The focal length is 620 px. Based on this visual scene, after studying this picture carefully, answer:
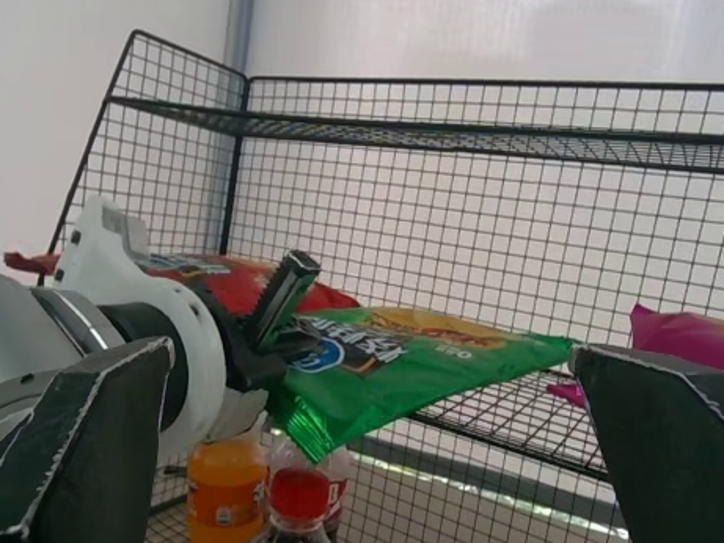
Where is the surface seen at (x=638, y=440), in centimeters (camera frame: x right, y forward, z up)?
(3.8, 8.7, -2.4)

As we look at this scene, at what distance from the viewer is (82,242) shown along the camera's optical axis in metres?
0.221

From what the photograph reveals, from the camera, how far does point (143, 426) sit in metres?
0.088

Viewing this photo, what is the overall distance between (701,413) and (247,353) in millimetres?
159

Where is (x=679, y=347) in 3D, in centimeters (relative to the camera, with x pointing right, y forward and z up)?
(13.9, 27.7, -3.4)

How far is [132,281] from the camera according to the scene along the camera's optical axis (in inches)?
8.05

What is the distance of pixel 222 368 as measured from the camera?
0.639 feet

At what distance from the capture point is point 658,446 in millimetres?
83

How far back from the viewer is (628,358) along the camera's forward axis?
9.2cm

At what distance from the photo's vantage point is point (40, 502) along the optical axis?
5.8 cm

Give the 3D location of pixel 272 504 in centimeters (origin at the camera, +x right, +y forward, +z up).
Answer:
(-4.2, 28.4, -11.0)

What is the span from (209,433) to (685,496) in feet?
0.522

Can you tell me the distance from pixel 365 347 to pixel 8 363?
0.485ft

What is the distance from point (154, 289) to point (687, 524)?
167mm

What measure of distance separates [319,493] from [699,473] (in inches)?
9.03

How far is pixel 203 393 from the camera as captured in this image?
0.190m

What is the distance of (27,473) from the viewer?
0.197 ft
